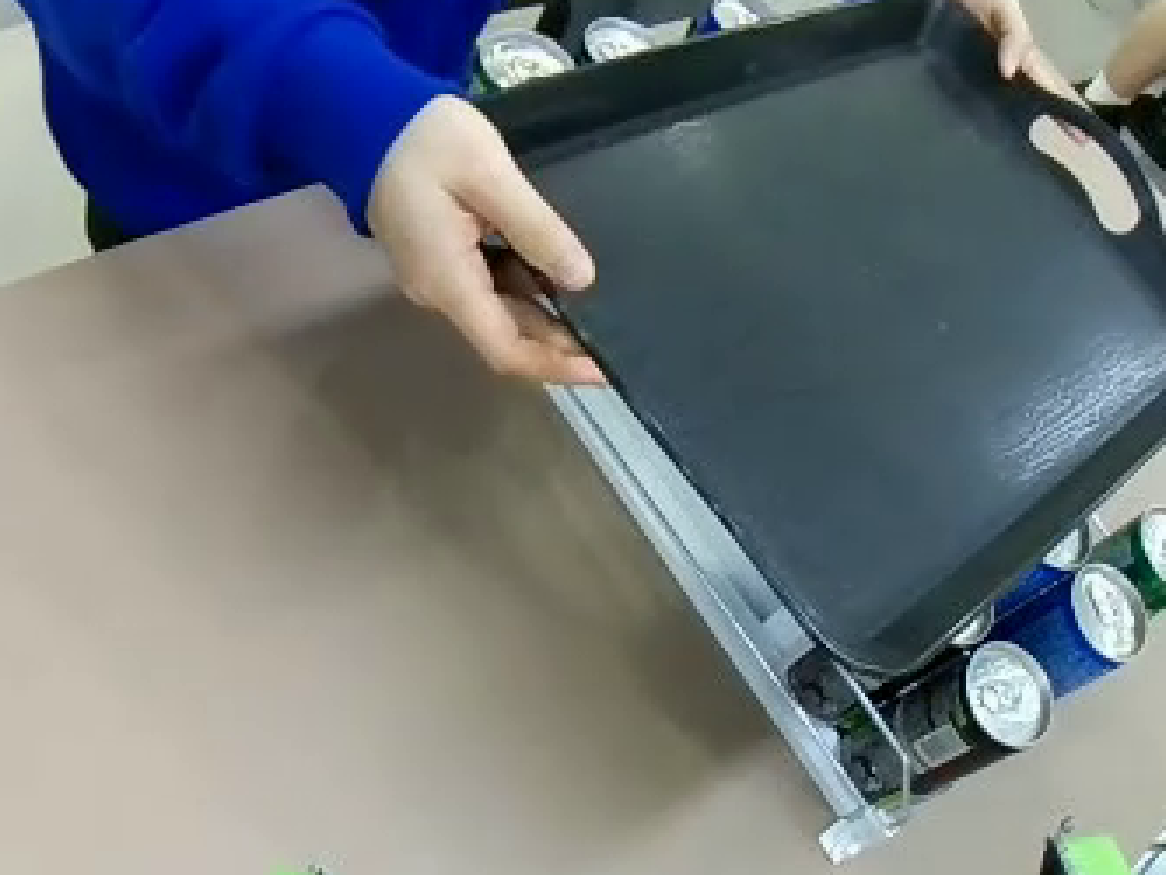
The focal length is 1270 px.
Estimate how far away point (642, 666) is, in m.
0.640
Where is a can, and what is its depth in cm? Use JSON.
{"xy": [1083, 635], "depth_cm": 57.6}
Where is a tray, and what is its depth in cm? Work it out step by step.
Position in the image: (866, 313)
Edge pixels: (693, 44), (1070, 522)
Apparent size = sqrt((1070 - 693)^2 + (522 - 44)^2) = 609 px
True size ≈ 29.0 cm
Distance = focal length * true size / apparent size = 1270 * 29.0 / 609 = 60.5 cm
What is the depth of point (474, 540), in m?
0.634
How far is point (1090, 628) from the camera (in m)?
0.578
